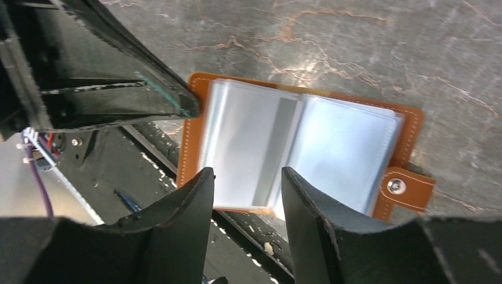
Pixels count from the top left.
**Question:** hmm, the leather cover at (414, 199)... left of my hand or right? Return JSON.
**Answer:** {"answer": "right"}

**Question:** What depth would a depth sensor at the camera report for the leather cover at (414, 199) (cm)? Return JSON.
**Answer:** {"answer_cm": 15.2}

